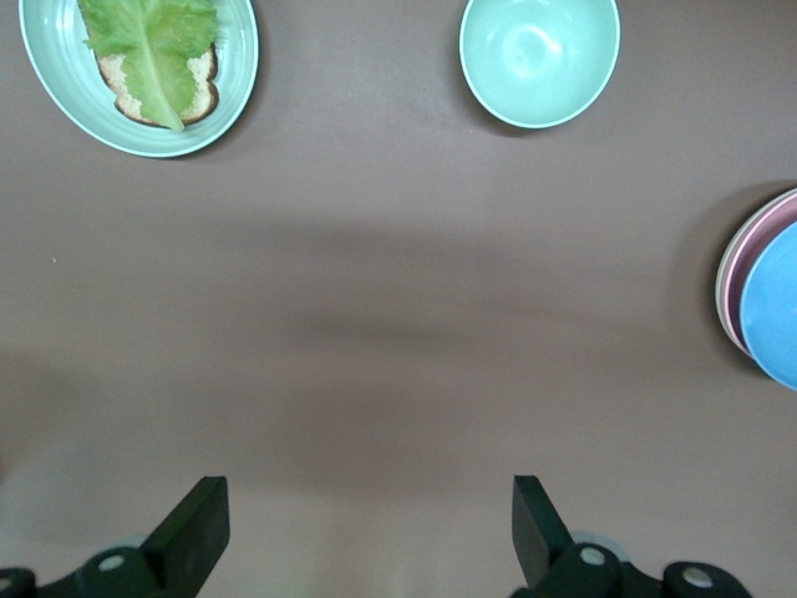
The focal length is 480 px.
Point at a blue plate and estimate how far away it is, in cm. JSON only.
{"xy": [54, 30], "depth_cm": 42.3}
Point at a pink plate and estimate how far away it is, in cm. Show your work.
Pixel: (767, 223)
Endpoints: (726, 333), (773, 199)
Apparent span = √((773 − 726)² + (333 − 199)²) = 142 px
True span ≈ 14.1 cm
Depth = focal length × true span / apparent span = 480 × 14.1 / 142 = 47.7 cm
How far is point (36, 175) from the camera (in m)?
0.47
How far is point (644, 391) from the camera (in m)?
0.55
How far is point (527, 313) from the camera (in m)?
0.52
